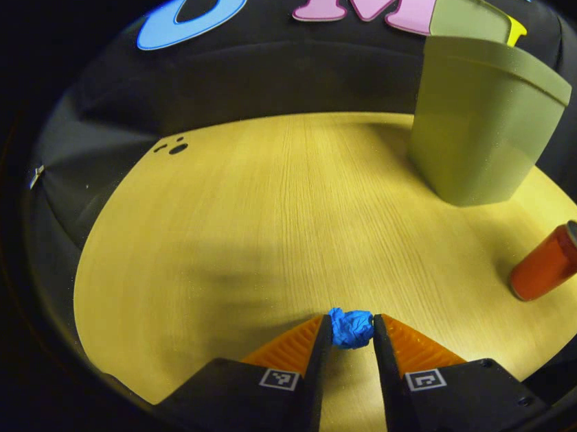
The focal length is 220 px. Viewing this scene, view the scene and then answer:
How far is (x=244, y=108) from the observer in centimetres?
51.3

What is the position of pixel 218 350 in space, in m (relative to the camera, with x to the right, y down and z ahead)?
(-0.077, 0.137, 0.163)

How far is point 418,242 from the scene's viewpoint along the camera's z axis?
0.215m

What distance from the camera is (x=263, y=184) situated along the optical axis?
328 mm

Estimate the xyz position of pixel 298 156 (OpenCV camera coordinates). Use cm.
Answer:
(1.4, -12.0, 37.6)

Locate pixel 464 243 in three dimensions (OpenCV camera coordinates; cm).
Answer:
(20.9, 3.8, 20.1)

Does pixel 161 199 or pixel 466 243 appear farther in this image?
pixel 161 199

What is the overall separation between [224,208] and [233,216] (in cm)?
2.4

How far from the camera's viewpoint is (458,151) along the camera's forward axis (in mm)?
208

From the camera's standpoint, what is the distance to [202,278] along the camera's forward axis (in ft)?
0.731

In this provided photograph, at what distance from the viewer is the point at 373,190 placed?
28.9 centimetres

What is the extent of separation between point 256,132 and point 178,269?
15.02 inches

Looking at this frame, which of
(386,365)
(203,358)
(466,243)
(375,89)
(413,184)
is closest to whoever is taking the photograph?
(386,365)

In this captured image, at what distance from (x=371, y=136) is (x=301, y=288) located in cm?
38.0

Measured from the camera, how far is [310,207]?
0.278 m

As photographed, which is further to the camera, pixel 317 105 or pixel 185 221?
pixel 317 105

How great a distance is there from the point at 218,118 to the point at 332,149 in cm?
36.1

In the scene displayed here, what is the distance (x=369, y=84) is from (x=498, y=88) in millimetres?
388

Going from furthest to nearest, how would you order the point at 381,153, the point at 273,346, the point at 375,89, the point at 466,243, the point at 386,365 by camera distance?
1. the point at 375,89
2. the point at 381,153
3. the point at 466,243
4. the point at 273,346
5. the point at 386,365

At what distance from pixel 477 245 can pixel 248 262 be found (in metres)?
0.276

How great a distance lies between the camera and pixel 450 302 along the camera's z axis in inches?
6.14

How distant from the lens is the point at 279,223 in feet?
0.869

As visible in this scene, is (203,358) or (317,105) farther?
(317,105)
